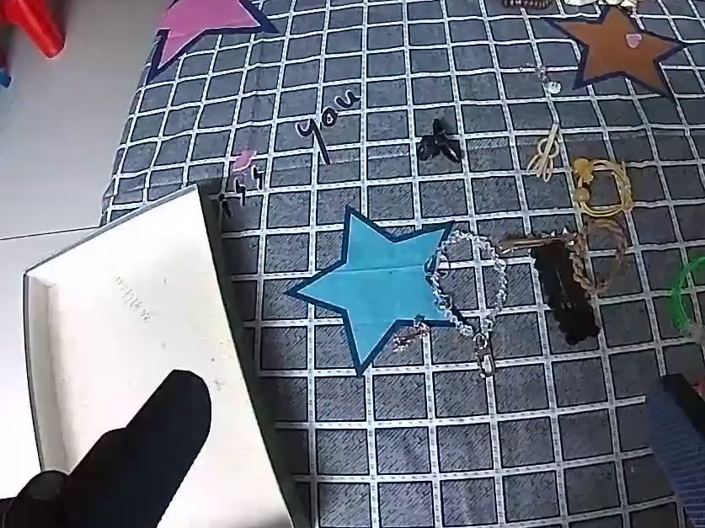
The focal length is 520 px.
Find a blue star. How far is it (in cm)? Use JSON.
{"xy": [378, 287], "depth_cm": 38.6}
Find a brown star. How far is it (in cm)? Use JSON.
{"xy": [617, 47], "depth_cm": 48.0}
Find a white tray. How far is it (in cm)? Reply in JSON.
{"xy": [130, 306], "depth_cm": 38.6}
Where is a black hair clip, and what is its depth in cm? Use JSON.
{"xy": [440, 142], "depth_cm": 43.9}
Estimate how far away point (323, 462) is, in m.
0.329
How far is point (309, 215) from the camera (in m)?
0.416
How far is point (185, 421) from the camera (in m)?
0.093
